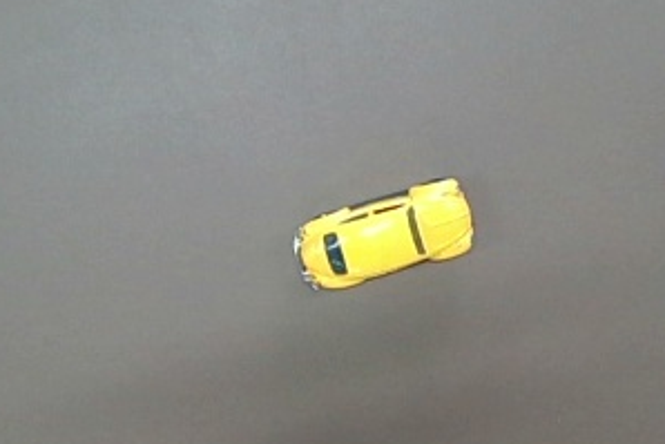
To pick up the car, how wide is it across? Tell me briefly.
43 millimeters or so.

